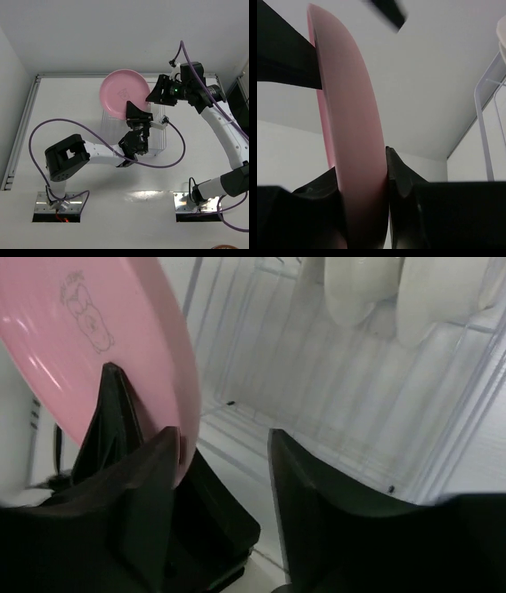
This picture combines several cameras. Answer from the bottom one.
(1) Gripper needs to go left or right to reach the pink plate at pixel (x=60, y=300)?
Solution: Left
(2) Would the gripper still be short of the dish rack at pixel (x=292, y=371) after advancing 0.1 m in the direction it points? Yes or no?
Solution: Yes
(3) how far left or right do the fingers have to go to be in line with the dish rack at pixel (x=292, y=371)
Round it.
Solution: 9 cm to the right
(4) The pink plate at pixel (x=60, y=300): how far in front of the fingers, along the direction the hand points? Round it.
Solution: 8 cm
